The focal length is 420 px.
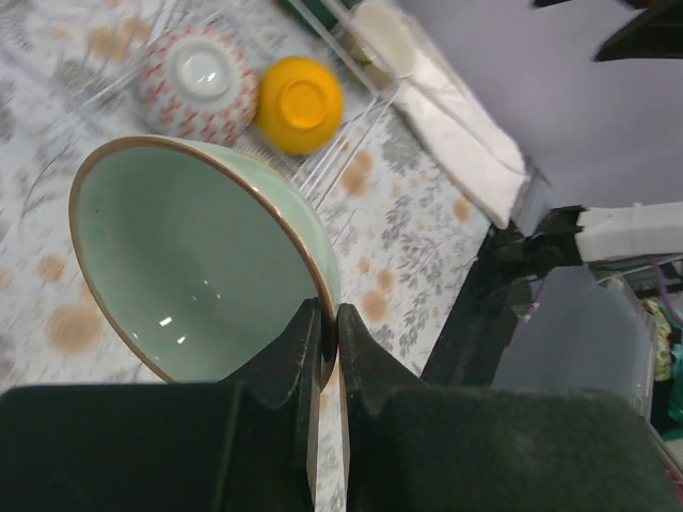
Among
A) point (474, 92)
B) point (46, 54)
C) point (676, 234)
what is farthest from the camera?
point (474, 92)

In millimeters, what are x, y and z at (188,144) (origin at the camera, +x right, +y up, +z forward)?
(-43, 35, 125)

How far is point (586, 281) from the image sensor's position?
86.6 centimetres

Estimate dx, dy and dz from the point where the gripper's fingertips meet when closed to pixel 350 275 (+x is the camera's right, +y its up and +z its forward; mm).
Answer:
(23, -2, 375)

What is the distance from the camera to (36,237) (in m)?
0.350

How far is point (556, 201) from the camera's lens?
0.875 meters

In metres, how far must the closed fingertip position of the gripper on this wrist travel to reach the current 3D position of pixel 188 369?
0.077

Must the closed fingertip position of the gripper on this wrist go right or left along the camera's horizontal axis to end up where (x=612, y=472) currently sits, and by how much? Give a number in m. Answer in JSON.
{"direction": "right", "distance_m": 0.022}

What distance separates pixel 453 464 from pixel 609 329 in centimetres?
102.4

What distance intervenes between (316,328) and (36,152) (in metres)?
0.373

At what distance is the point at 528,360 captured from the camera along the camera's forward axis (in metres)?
0.687

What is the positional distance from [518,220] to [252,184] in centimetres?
74.4

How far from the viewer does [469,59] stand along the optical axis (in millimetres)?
780

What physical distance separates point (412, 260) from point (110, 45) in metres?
0.441

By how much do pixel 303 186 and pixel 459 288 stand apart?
288 millimetres

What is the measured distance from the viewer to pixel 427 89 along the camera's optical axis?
2.244 ft

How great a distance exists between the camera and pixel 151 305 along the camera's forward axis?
0.598 feet

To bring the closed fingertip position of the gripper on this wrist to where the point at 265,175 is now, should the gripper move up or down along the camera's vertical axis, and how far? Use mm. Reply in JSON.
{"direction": "up", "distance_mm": 45}

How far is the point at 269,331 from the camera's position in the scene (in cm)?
18.3

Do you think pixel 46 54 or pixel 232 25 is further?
pixel 232 25

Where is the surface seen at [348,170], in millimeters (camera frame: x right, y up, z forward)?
(21, 122, 569)

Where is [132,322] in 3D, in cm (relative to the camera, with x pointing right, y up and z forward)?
(-8.5, -2.7, 17.8)

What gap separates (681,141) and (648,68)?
5.73 inches

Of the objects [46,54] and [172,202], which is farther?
[46,54]

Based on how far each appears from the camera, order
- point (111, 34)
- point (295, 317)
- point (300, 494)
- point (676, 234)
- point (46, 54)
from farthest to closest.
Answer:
point (676, 234) > point (111, 34) > point (46, 54) > point (295, 317) > point (300, 494)

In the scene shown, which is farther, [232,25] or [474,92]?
[474,92]

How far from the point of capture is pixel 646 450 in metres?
0.031
